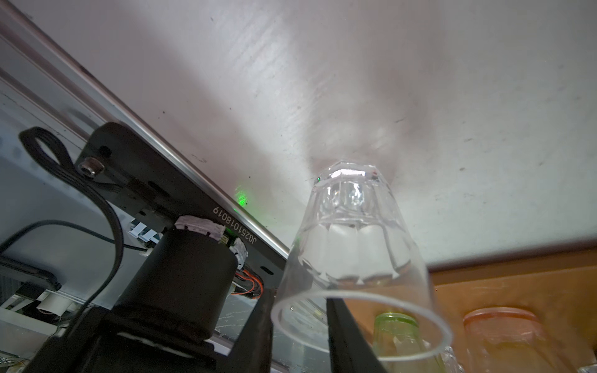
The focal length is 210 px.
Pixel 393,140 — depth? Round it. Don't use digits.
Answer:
four inches
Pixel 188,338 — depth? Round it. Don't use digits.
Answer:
five inches
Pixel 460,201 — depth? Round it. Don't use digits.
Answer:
five inches
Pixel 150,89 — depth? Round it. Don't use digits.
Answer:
four inches
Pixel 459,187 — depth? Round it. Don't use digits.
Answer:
five inches
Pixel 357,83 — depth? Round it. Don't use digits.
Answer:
four inches
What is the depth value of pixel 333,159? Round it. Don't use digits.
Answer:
five inches
